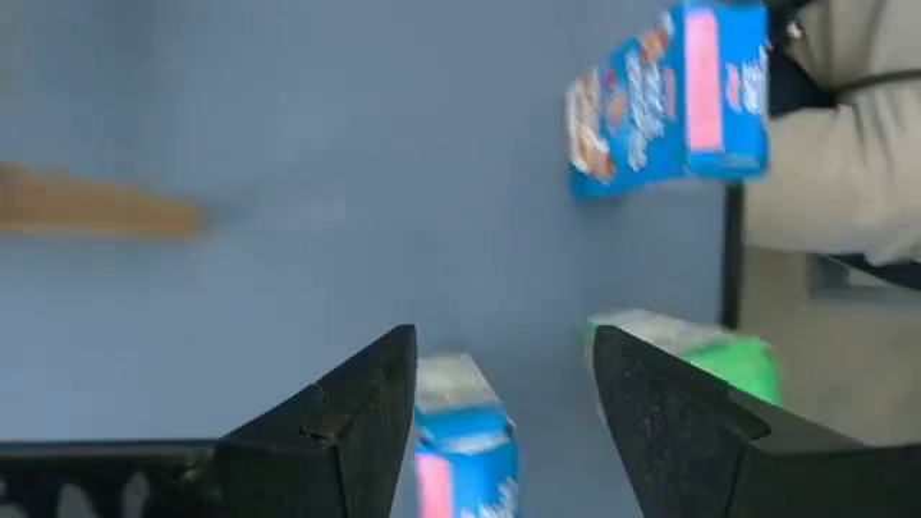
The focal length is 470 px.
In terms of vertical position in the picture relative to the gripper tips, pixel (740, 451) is further down.
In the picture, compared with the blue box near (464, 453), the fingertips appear higher.
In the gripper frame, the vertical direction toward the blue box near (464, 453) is down.
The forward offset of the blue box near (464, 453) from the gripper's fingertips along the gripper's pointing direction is 3.6 cm.
